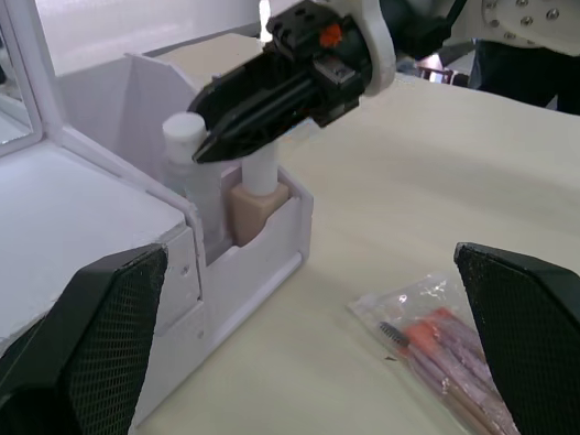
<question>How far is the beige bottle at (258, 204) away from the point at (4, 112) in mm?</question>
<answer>158</answer>
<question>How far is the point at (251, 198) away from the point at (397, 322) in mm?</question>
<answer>135</answer>
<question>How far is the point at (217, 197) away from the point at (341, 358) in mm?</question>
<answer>134</answer>
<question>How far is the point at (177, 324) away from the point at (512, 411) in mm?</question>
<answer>175</answer>
